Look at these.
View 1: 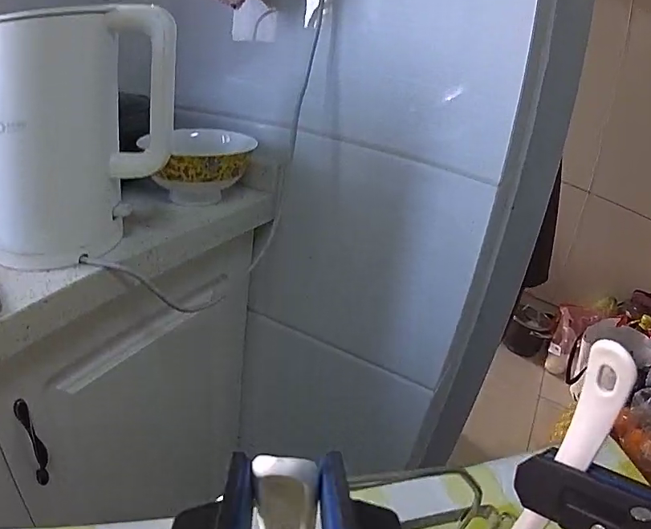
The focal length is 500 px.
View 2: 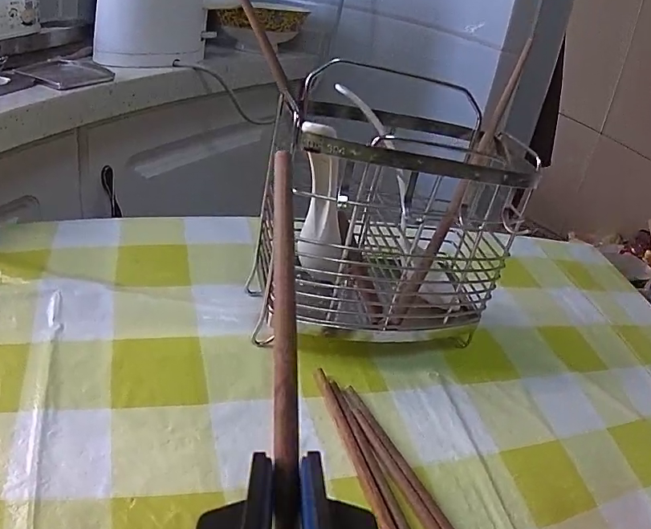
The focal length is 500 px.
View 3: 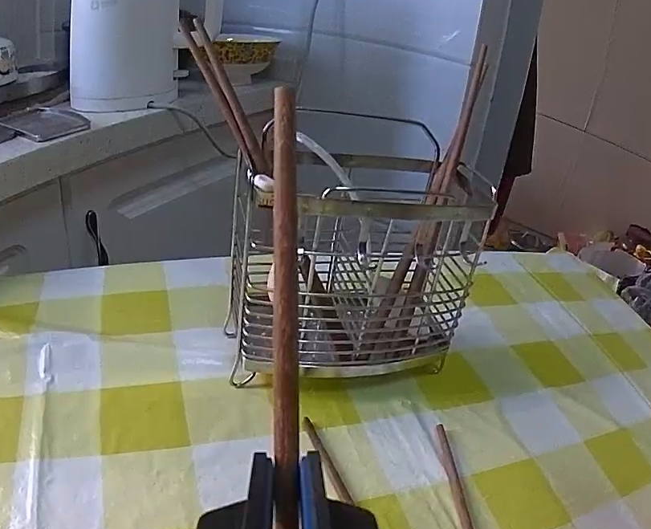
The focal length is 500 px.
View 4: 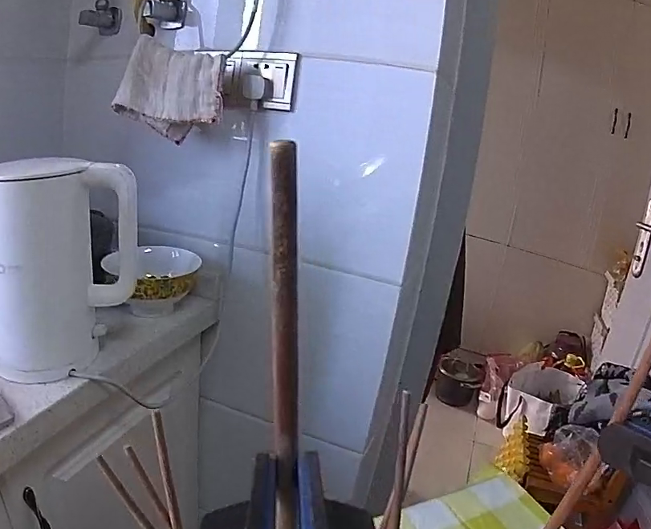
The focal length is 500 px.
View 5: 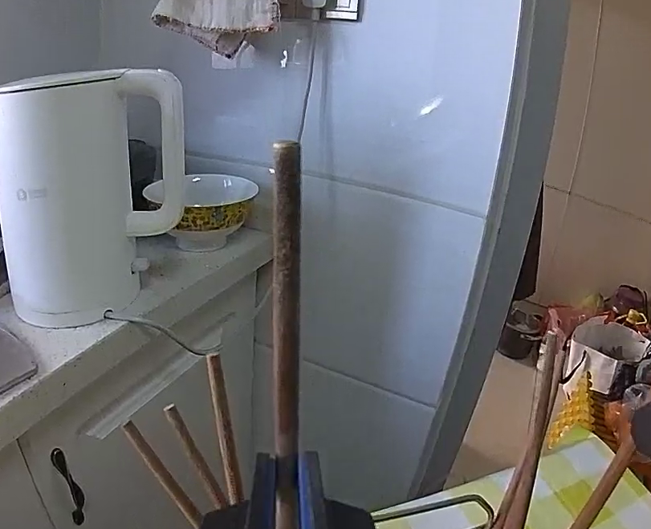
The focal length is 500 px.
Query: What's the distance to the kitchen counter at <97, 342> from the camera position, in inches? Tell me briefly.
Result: Close to 17.4 inches.
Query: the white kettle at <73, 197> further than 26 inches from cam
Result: No.
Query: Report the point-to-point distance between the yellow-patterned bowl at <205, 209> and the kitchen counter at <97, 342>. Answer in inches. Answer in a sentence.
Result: My estimate is 8.5 inches.
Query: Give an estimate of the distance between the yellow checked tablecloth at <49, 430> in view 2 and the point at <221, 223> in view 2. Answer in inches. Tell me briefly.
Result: Around 10.0 inches.
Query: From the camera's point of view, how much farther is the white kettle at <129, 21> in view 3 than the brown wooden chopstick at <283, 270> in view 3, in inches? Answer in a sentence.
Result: It's 16.0 inches deeper.
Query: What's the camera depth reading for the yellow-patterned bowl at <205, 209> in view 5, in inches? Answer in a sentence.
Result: The camera is 23.1 inches from the yellow-patterned bowl at <205, 209> in view 5.
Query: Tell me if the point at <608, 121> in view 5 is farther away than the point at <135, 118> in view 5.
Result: Yes.
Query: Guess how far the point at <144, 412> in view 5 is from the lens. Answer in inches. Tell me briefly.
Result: 22.8 inches or so.
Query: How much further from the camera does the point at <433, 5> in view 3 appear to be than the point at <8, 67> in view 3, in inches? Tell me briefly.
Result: Just about 4.4 inches.
